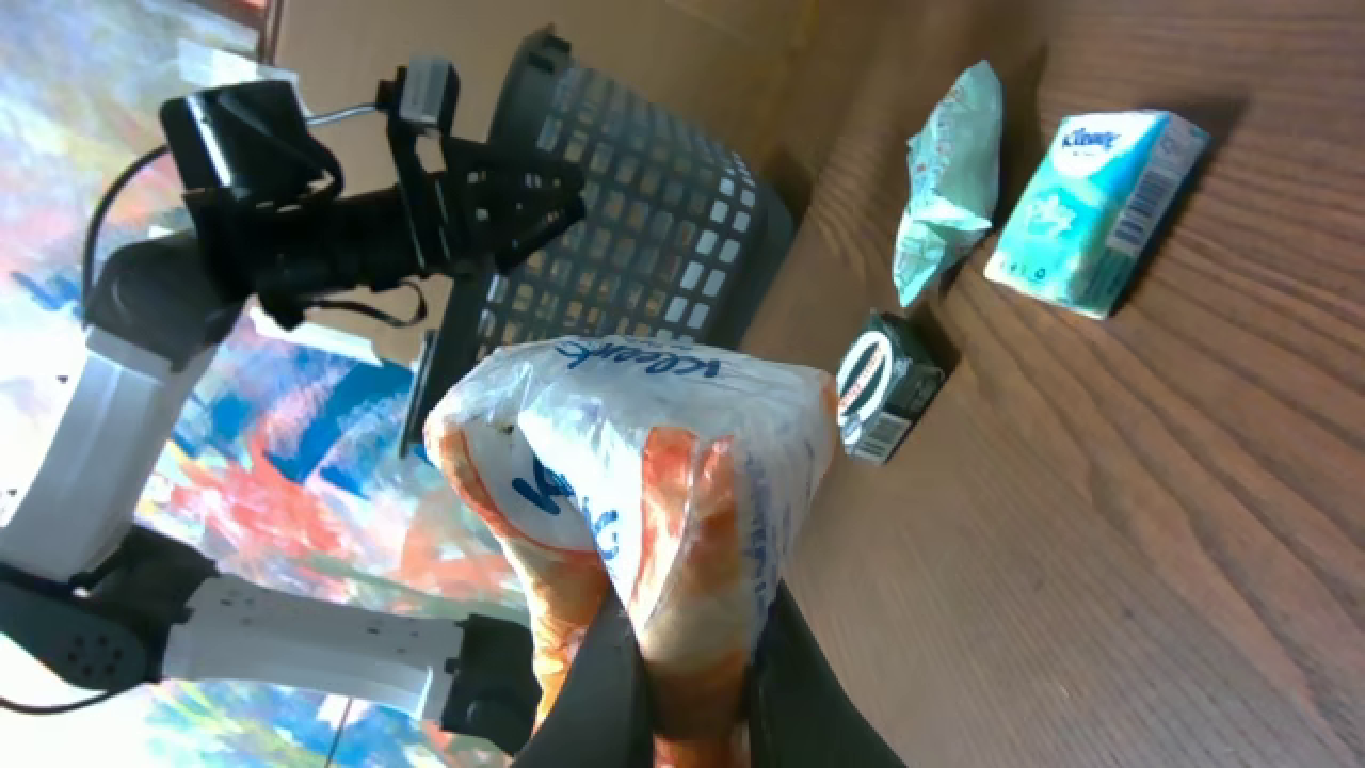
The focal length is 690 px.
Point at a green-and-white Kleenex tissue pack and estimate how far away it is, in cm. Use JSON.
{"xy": [1120, 158], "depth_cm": 24.7}
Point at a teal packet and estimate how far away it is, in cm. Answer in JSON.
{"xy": [954, 148], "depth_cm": 34.8}
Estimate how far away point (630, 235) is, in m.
0.600
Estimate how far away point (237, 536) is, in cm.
116.0
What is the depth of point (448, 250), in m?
0.399
